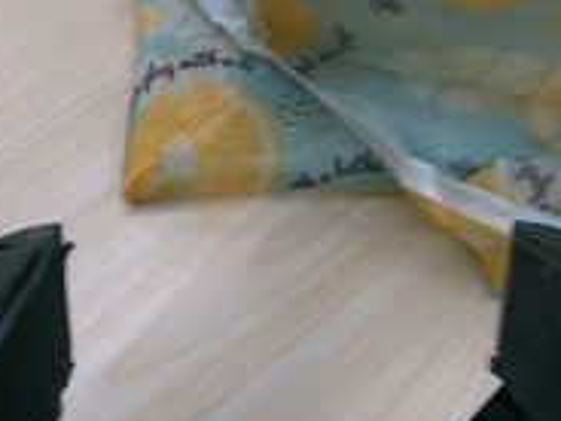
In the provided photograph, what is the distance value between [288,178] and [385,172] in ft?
0.090

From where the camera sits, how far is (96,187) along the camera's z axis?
18.4 centimetres

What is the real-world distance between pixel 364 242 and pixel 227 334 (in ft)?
0.155

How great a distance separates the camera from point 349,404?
0.170 metres

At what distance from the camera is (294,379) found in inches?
6.72

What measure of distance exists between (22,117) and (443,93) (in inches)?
4.70

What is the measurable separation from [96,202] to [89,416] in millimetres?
58

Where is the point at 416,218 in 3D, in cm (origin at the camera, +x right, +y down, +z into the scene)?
(3.9, 0.2, 19.5)

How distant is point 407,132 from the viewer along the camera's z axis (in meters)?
0.184

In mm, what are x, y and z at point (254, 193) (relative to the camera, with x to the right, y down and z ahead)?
(-8, -5, 190)

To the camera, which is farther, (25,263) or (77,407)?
(77,407)

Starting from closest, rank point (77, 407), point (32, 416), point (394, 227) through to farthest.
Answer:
1. point (32, 416)
2. point (77, 407)
3. point (394, 227)

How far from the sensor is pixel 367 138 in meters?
0.180

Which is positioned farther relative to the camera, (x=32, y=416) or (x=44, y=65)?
(x=44, y=65)

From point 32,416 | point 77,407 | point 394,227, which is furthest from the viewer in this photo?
point 394,227

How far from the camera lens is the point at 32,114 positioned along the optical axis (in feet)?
0.625

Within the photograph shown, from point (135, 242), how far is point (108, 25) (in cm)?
7.4

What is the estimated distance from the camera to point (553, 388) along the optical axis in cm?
8.4

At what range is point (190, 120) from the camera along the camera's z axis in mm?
181

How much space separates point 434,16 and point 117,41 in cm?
10.1

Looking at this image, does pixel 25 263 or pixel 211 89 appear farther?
pixel 211 89

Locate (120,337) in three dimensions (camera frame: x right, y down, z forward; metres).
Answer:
(-0.041, 0.033, 0.168)

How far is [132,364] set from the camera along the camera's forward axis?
16.6cm
